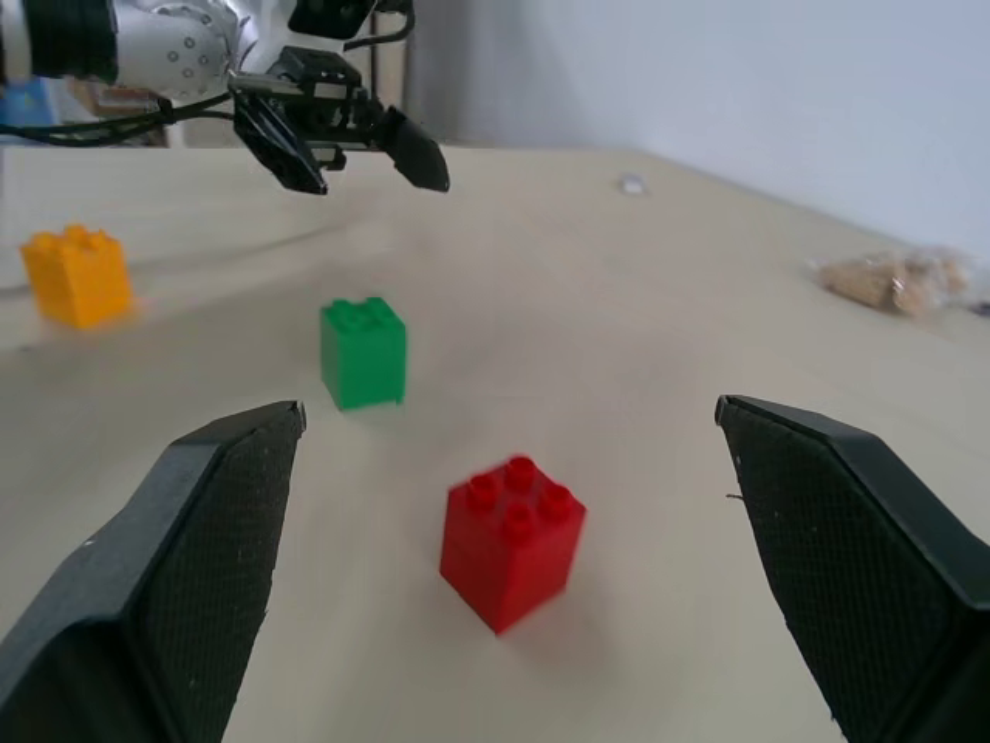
The real width of the green cube @ x=365, y=352 is roughly 0.041 meters.
In reality, the red cube @ x=511, y=539 is 0.049 meters wide.
The green cube @ x=365, y=352 is at a depth of 0.268 meters.
